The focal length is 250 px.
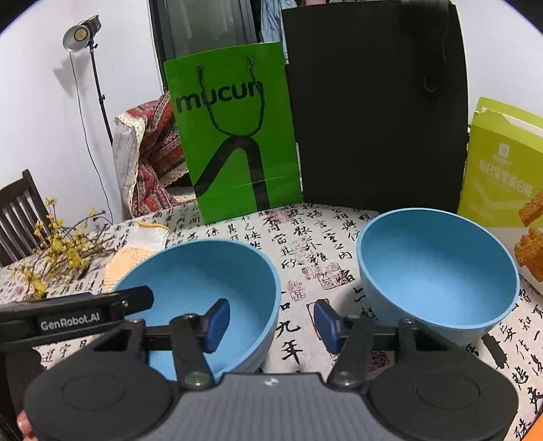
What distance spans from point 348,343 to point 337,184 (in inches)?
13.83

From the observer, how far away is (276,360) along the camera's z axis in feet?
0.67

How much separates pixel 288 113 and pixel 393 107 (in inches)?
6.19

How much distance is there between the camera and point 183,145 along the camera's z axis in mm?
345

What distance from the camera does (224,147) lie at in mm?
361

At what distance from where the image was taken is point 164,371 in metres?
0.17

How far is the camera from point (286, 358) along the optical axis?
20.4cm

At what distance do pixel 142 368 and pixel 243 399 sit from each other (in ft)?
0.09

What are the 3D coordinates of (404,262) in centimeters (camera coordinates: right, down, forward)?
(14.1, 1.9, 24.5)

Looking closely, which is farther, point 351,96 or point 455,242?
point 351,96

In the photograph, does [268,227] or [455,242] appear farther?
[268,227]

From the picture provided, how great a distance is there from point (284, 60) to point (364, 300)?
35.0 cm

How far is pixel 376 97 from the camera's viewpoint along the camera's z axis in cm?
28.1

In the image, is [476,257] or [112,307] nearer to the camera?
[112,307]

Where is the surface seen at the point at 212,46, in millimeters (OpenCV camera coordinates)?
(-438, -1447, 1383)

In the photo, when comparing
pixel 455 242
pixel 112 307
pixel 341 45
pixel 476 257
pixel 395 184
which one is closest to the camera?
pixel 112 307

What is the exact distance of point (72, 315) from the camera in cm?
11.2

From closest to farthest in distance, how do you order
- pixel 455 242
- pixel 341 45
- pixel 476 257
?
pixel 476 257 → pixel 455 242 → pixel 341 45

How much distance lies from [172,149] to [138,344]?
930 millimetres

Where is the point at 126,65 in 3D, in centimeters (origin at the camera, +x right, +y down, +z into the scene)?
(-96.9, -119.4, 114.4)

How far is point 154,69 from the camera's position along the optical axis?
129.1 cm

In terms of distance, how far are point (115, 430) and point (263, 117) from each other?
38.8cm

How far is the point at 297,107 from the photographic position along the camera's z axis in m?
0.34
